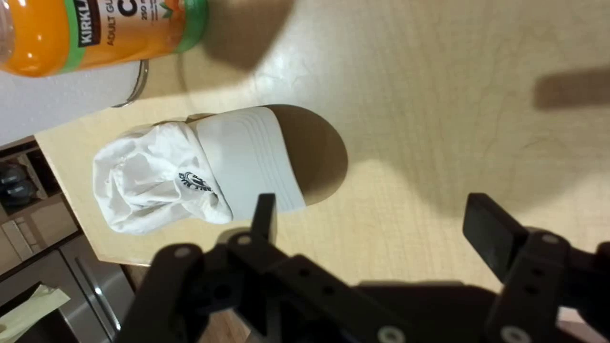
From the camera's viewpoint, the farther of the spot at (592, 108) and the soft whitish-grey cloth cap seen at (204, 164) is the soft whitish-grey cloth cap seen at (204, 164).
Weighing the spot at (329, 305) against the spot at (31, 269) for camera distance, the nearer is the spot at (329, 305).
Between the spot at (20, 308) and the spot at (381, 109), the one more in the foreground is the spot at (381, 109).
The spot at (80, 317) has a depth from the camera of 73.0 inches.
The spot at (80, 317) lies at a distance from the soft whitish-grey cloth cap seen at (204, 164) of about 80.7 inches.
